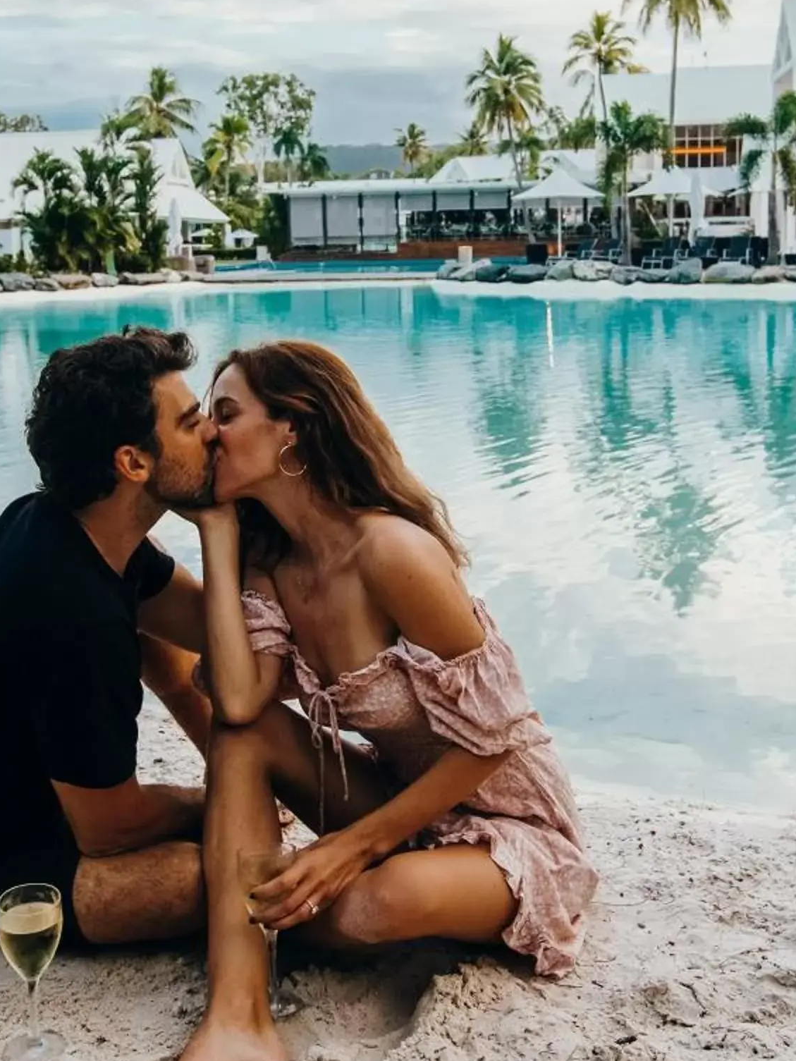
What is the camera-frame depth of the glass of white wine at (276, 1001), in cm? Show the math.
Opposite edges: (273, 848), (276, 1019)
Actual span across the line of sight ≈ 28.3 cm
Span in the image = √((276 − 273)² + (1019 − 848)²) = 171 px
Focal length ≈ 1260 px
Depth = focal length × actual span / span in the image = 1260 × 28.3 / 171 = 208.5 cm
